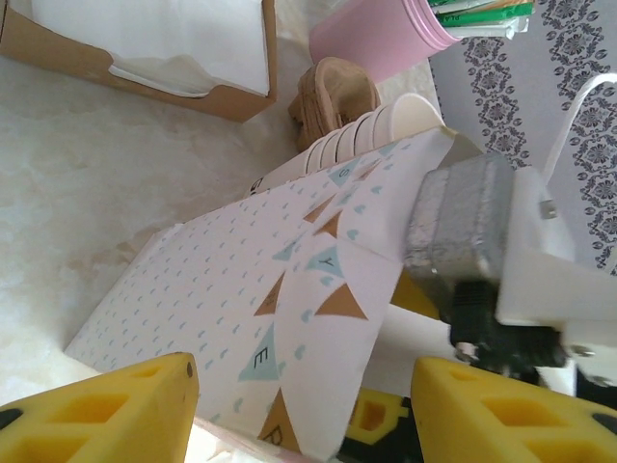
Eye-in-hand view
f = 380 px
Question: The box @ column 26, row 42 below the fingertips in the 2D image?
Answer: no

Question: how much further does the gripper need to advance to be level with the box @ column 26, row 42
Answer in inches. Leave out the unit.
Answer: 8

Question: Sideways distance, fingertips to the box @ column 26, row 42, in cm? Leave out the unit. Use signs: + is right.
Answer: -19

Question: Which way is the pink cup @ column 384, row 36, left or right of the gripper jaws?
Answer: right

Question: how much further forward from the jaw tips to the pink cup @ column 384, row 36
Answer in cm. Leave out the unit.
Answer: 40

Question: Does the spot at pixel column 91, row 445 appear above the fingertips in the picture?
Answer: no

